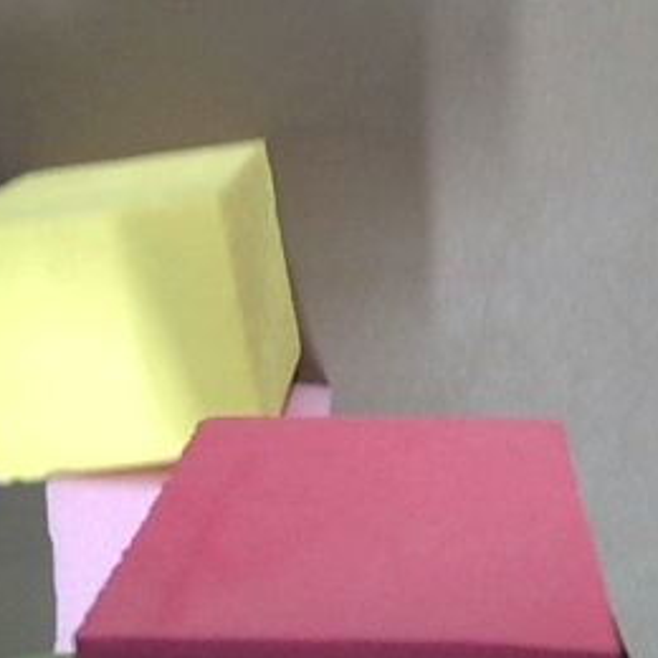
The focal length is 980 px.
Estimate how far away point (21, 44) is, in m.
0.247
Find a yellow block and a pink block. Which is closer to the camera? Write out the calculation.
Yellow block: pixel (112, 294), depth: about 20.6 cm
Pink block: pixel (350, 639), depth: about 11.3 cm
Depths: 11.3 < 20.6
Closer to the camera: pink block
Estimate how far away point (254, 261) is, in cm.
22.7
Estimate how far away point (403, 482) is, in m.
0.152
